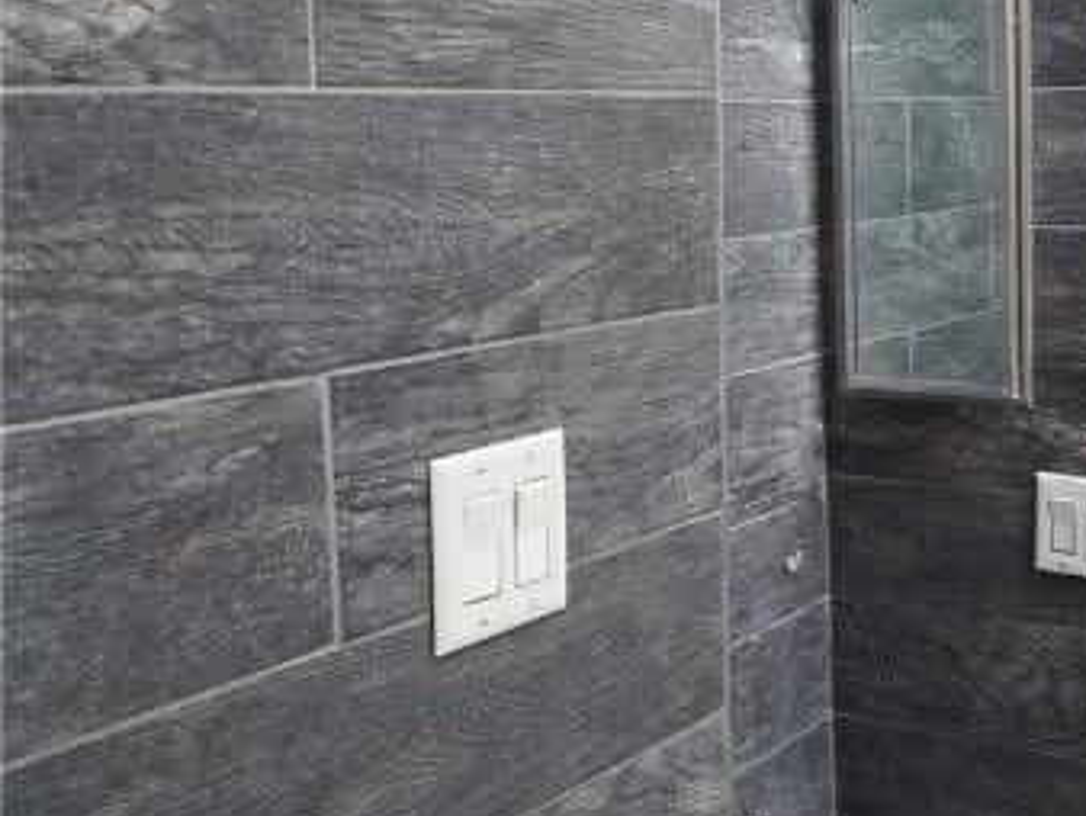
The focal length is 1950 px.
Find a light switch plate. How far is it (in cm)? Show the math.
Pixel: (496, 538)
Endpoints: (473, 644), (522, 435)
Span in the image = sqrt((522 - 473)^2 + (644 - 435)^2) = 215 px
Physical span ≈ 13.1 cm
Depth = focal length * physical span / span in the image = 1950 * 13.1 / 215 = 118.8 cm
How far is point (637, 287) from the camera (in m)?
1.30
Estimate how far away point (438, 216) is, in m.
1.15
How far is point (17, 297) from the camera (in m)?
0.95
